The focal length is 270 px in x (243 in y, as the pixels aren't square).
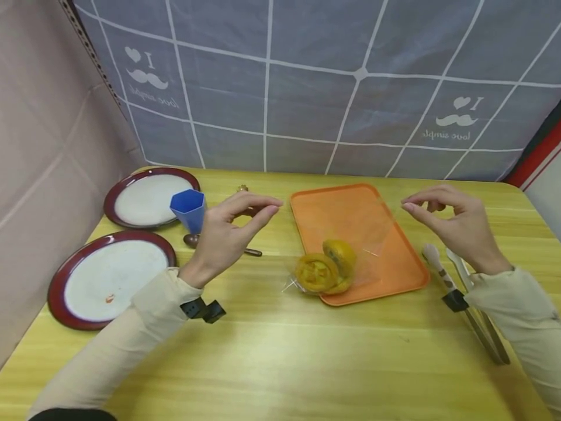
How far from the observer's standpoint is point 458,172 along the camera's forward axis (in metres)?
0.67

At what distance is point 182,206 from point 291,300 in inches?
10.88

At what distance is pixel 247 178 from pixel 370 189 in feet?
1.02

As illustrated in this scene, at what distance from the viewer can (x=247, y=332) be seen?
1.472ft

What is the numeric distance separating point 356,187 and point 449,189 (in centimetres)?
32.4

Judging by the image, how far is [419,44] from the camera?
42.2cm

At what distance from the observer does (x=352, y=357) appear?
41.6 centimetres

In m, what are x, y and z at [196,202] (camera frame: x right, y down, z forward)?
(-0.157, -0.016, 0.524)

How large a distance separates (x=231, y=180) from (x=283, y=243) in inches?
9.61

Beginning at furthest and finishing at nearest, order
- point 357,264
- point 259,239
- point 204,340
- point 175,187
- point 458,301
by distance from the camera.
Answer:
1. point 175,187
2. point 259,239
3. point 357,264
4. point 204,340
5. point 458,301

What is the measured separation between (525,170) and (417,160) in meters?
0.30

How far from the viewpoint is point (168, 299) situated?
1.029 ft

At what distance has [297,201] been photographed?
634 mm

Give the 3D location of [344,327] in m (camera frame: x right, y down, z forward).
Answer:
(0.106, 0.216, 0.449)

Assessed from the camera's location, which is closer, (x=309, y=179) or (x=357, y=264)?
(x=357, y=264)

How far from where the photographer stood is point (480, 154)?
616 mm

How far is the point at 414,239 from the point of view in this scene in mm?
543

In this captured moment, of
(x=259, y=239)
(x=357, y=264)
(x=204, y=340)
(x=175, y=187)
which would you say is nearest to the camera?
(x=204, y=340)

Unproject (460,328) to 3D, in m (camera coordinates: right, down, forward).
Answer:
(0.305, 0.222, 0.444)

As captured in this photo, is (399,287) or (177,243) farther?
(177,243)

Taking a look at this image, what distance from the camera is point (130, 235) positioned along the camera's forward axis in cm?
58.1

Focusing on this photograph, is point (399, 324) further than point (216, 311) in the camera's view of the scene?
Yes

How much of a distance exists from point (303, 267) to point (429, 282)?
0.815 feet
